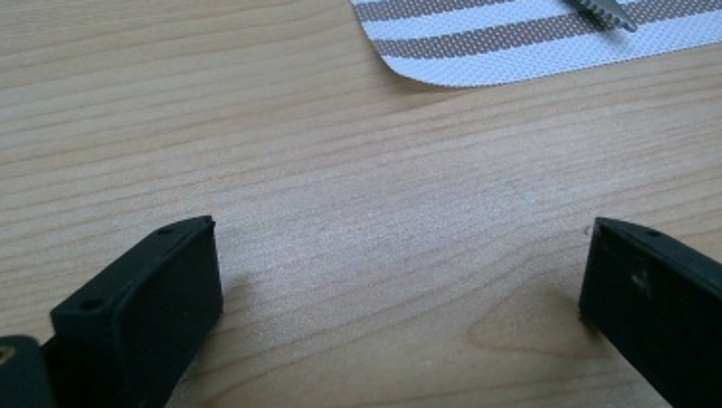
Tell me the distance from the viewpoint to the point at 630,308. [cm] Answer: Depth: 7.6 centimetres.
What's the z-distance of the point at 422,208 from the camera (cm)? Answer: Maybe 11.1 centimetres.
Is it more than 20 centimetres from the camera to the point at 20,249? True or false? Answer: False.
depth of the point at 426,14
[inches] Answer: 5.8 inches.
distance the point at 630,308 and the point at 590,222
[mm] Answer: Around 38 millimetres.
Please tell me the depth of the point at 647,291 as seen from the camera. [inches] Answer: Estimated at 2.8 inches.
